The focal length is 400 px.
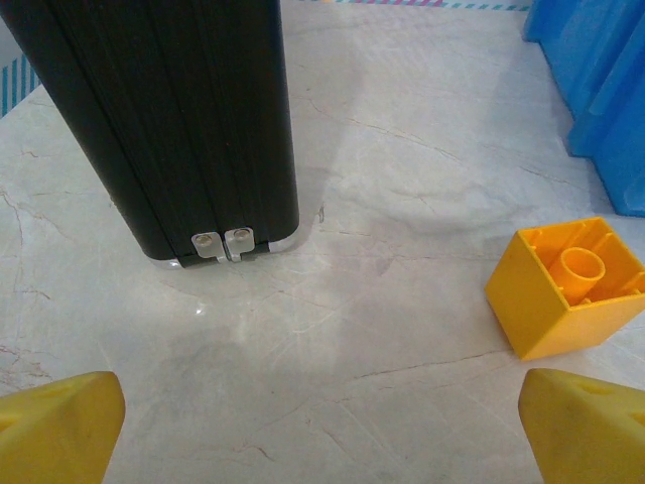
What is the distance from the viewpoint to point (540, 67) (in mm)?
279

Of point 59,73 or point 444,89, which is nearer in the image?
point 59,73

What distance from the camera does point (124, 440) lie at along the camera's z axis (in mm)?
134

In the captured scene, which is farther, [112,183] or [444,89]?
[444,89]

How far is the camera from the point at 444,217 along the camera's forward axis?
0.193 m

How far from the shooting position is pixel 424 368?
0.147 meters

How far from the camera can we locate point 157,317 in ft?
0.536

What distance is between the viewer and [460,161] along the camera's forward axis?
0.218 m

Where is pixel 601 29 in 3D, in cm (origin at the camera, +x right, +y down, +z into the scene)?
(14.6, -11.0, 20.2)

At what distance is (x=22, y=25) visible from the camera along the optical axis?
0.087 meters

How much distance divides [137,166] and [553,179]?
200mm

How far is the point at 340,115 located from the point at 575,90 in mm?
136

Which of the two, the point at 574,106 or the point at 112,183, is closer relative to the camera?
the point at 112,183

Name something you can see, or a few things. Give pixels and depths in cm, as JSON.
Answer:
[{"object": "black post", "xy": [182, 121], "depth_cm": 11.0}, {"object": "upturned orange brick", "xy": [564, 287], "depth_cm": 12.8}]

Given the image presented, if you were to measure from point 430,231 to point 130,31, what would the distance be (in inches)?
5.69

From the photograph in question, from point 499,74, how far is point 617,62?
4.07 inches

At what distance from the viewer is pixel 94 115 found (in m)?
0.105

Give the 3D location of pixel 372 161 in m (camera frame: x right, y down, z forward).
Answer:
(0.031, -0.045, 0.220)
